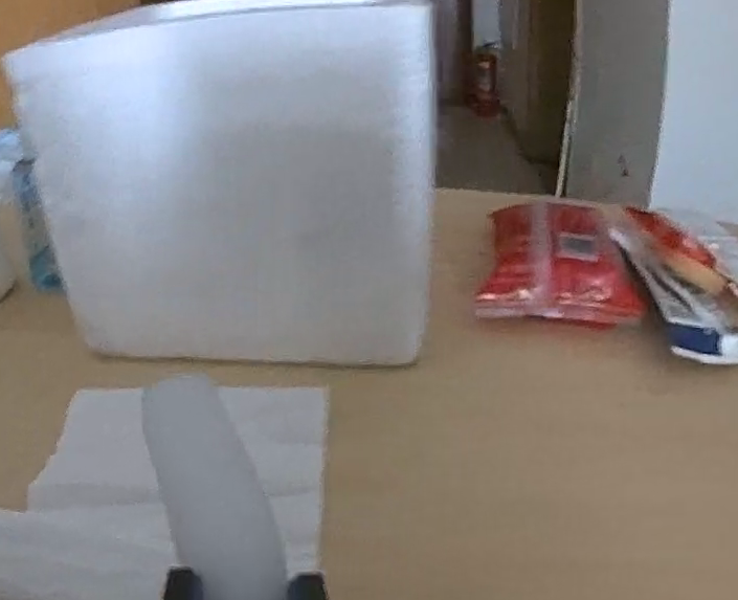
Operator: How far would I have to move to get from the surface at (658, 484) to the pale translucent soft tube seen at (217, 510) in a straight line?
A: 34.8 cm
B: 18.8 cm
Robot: B: 18.8 cm
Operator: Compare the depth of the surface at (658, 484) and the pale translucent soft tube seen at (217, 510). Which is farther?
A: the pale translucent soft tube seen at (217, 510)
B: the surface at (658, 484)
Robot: B: the surface at (658, 484)
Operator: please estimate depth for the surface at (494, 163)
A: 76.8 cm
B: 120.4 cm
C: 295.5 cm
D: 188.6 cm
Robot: C: 295.5 cm
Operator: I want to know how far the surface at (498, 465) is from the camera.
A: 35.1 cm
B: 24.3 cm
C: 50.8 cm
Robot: B: 24.3 cm
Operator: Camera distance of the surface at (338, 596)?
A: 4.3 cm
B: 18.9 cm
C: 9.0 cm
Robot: B: 18.9 cm
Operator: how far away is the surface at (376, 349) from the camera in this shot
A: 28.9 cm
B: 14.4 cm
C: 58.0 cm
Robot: A: 28.9 cm
